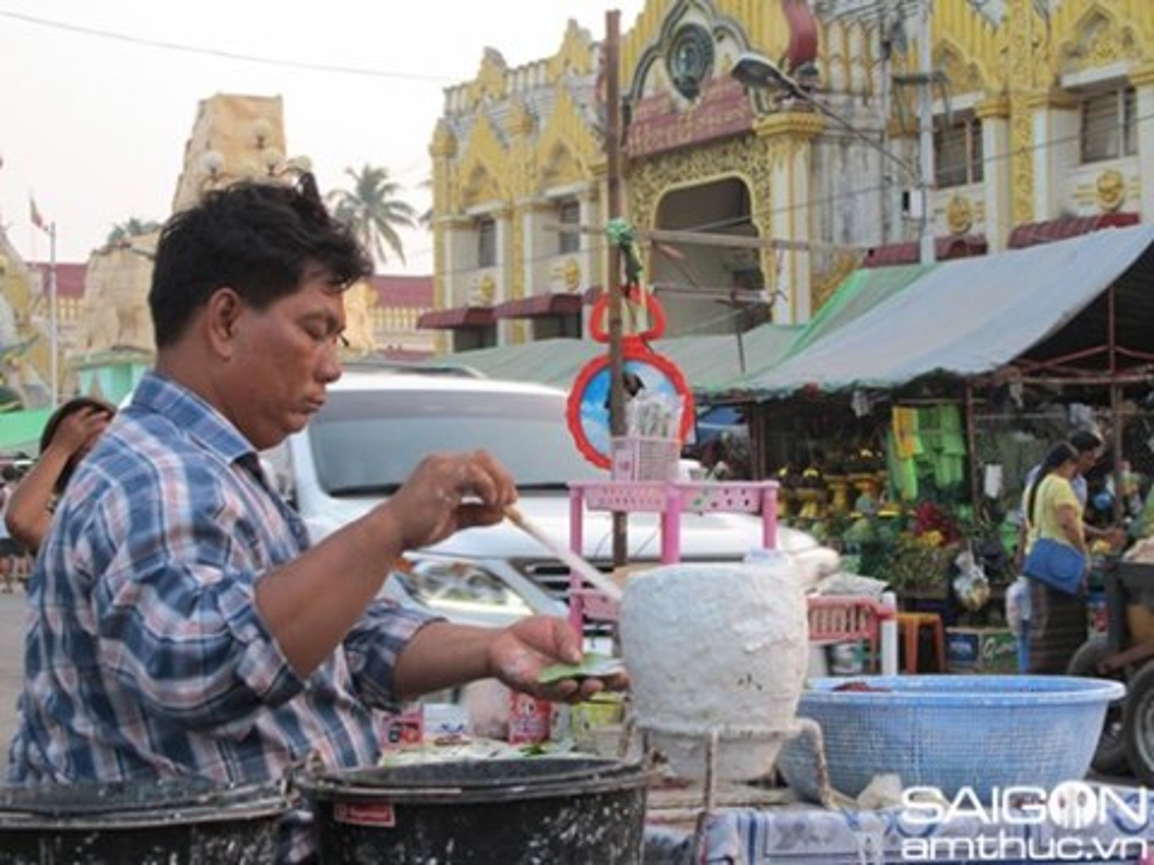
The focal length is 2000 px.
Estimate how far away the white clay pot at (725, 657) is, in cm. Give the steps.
Edge pixels: (719, 563), (719, 780)
Physical size ≈ 32.2 cm
Apparent size = 780 − 563 = 217 px
Distance from the camera = focal length × physical size ÷ apparent size = 2000 × 32.2 ÷ 217 = 296.8 cm
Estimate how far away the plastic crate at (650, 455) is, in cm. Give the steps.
Edge pixels: (612, 458), (680, 458)
Physical size ≈ 22.0 cm
Apparent size = 680 − 612 = 68 px
Distance from the camera = focal length × physical size ÷ apparent size = 2000 × 22.0 ÷ 68 = 647.1 cm
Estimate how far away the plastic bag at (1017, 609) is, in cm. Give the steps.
Edge pixels: (1016, 577), (1021, 634)
Physical size ≈ 36.3 cm
Apparent size = √((1021 − 1016)² + (634 − 577)²) = 57 px
Distance from the camera = focal length × physical size ÷ apparent size = 2000 × 36.3 ÷ 57 = 1273.7 cm
